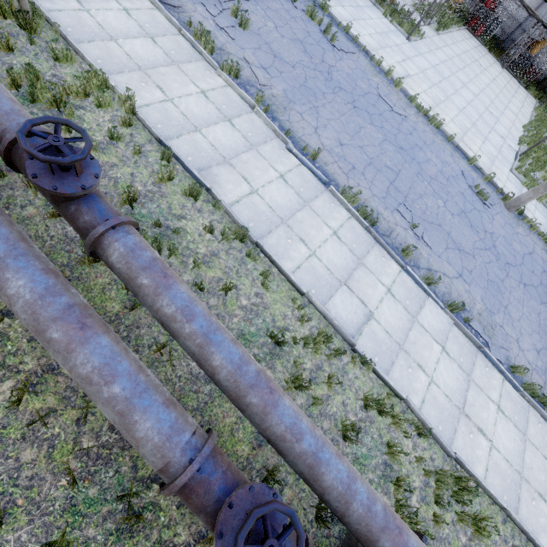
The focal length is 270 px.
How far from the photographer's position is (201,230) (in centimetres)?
546

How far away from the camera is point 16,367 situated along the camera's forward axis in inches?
140

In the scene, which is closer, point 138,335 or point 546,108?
point 138,335

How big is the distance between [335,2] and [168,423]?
19130mm

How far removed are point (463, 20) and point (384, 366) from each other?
34195 millimetres

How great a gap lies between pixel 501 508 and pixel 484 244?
784 centimetres

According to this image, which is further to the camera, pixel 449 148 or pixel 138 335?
pixel 449 148

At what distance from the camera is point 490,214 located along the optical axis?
1116cm

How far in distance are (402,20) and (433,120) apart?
29.3 ft

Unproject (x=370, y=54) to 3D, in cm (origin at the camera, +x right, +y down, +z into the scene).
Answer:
(446, -1008, 1257)

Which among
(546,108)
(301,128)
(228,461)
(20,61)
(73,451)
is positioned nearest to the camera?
(228,461)

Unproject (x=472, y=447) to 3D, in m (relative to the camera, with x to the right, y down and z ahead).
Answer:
(4.38, 3.83, 6.03)

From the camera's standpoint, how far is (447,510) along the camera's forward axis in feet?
17.0

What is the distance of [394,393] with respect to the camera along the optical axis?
18.8 ft

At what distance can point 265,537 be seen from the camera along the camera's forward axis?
231 centimetres

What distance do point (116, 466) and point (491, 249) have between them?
12.3 meters

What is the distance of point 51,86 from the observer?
5.12 m

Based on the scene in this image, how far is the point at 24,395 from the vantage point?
11.4ft

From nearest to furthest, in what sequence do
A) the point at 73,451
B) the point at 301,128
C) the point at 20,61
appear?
1. the point at 73,451
2. the point at 20,61
3. the point at 301,128

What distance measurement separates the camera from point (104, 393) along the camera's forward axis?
281cm

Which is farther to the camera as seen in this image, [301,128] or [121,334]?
[301,128]

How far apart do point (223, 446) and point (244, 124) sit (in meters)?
7.27

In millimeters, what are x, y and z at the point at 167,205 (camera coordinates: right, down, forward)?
(-2074, -1335, 5375)
